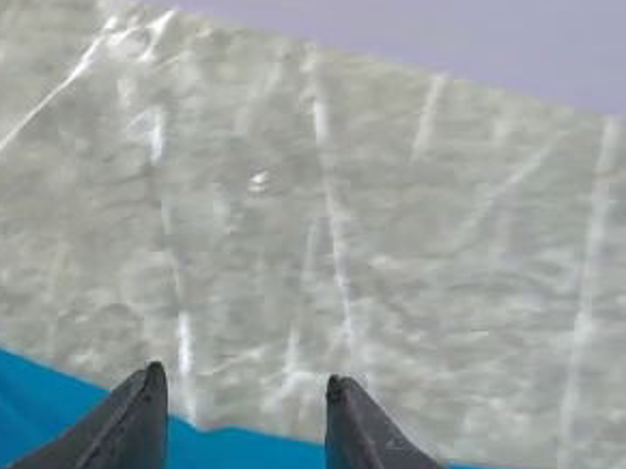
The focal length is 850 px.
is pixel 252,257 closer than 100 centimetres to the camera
Yep
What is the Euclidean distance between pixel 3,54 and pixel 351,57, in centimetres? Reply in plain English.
The direct distance between pixel 3,54 and pixel 351,57 works out to 20.3 centimetres.
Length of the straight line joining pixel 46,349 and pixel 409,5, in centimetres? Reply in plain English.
Pixel 46,349 and pixel 409,5 sit about 27.0 centimetres from each other.
